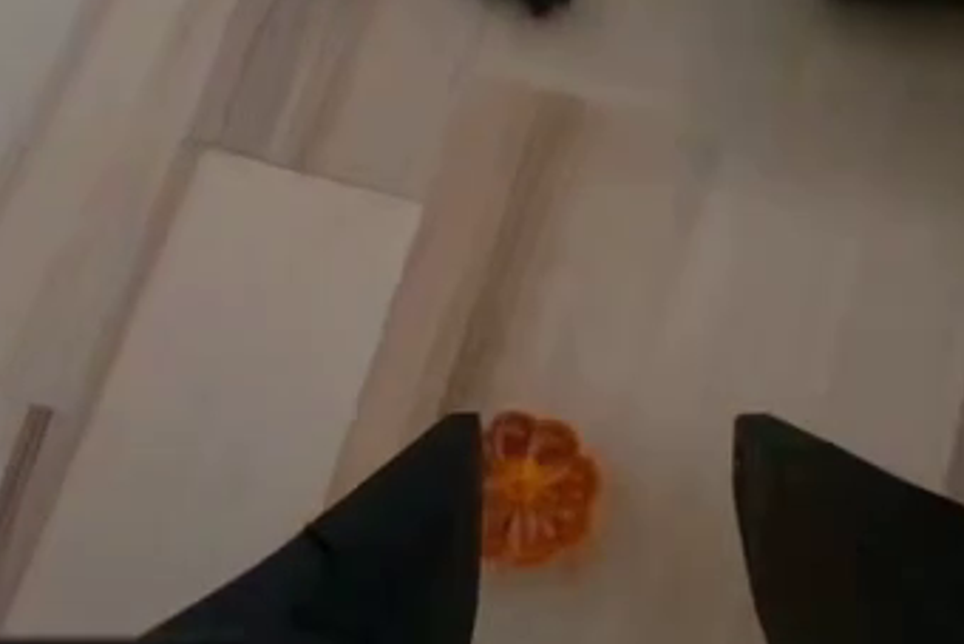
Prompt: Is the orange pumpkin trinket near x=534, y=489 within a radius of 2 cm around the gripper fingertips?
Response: no

